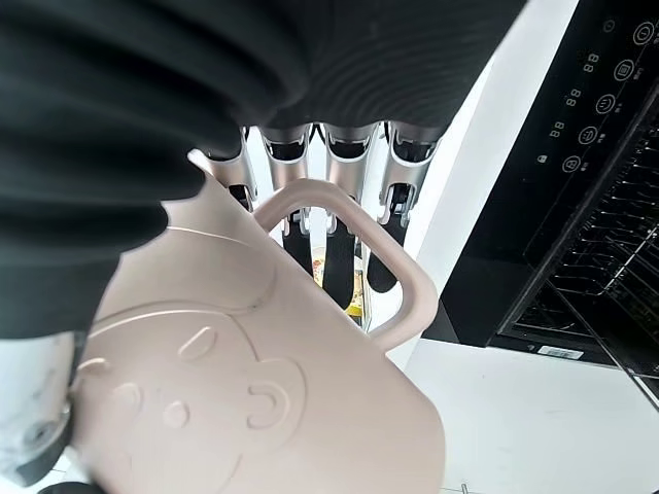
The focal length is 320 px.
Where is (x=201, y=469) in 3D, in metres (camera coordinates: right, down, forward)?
(-0.028, 0.052, 0.082)

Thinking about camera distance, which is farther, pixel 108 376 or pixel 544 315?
pixel 544 315

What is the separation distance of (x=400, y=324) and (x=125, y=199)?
0.293ft

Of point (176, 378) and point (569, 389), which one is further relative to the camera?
point (569, 389)

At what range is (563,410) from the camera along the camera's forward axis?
0.56 m

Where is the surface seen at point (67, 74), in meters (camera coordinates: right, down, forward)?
(-0.033, -0.026, 0.043)

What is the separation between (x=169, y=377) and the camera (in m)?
0.08

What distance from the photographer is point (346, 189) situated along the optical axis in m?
0.13

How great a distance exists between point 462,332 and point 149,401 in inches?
19.17

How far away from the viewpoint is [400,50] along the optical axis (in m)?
0.06

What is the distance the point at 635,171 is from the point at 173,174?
508 millimetres

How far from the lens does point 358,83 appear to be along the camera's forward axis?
2.72 inches

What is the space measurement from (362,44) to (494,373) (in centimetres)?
58.4

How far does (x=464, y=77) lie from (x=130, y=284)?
94mm

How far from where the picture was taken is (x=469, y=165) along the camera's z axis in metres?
0.29

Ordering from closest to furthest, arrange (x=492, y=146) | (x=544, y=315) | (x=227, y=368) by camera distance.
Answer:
(x=227, y=368)
(x=492, y=146)
(x=544, y=315)

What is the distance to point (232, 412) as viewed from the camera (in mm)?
88

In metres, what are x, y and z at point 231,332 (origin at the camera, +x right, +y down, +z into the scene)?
(-0.023, 0.019, 0.090)

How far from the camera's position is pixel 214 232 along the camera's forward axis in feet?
0.31

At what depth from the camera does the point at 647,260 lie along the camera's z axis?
41.9 centimetres

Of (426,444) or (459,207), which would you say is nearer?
(426,444)

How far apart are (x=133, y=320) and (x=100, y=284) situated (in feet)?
0.08

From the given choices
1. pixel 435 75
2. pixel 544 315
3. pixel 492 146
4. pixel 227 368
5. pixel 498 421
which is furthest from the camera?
pixel 498 421
